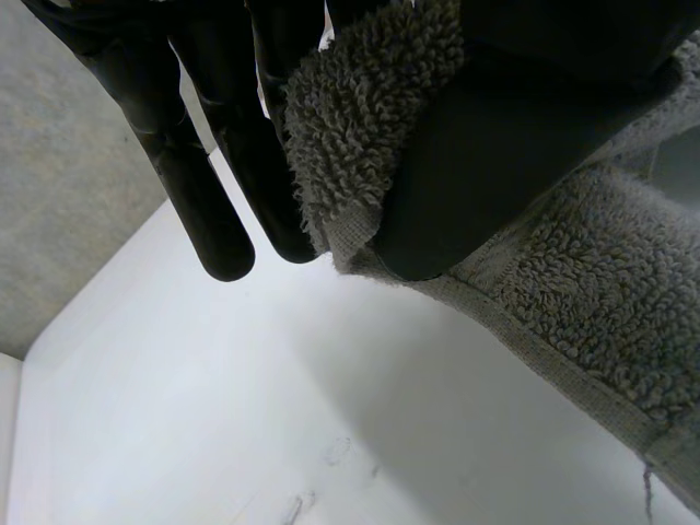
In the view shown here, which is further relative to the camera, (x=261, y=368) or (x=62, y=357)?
(x=62, y=357)

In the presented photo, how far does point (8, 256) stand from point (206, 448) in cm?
50.4

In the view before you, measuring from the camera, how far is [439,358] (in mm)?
243

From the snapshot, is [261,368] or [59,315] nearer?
[261,368]

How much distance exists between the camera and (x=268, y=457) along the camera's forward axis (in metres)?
0.268

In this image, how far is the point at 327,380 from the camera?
279mm

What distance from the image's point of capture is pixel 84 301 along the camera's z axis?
0.626 m

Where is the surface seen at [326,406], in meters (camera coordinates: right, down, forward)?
(-0.015, 0.087, 0.267)

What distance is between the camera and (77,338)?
0.564 meters

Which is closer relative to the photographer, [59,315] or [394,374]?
[394,374]

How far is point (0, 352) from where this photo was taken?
626 millimetres

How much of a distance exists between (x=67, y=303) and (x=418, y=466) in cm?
65.3

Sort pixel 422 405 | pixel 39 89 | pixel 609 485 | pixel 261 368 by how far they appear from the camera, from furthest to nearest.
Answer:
pixel 39 89
pixel 261 368
pixel 422 405
pixel 609 485

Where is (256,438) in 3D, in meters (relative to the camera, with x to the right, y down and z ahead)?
(-0.063, 0.114, 0.284)

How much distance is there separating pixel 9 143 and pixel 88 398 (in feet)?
1.183

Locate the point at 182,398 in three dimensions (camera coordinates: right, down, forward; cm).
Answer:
(-14.1, 11.1, 35.6)

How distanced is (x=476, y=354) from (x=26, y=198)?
0.642 metres

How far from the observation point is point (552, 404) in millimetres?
196

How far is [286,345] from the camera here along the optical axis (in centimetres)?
32.2

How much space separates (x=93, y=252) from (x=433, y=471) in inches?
25.10

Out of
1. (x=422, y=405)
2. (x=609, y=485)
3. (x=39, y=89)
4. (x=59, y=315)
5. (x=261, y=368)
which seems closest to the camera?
(x=609, y=485)

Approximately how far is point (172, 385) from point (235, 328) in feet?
0.252

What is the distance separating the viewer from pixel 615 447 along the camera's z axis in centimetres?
17.4
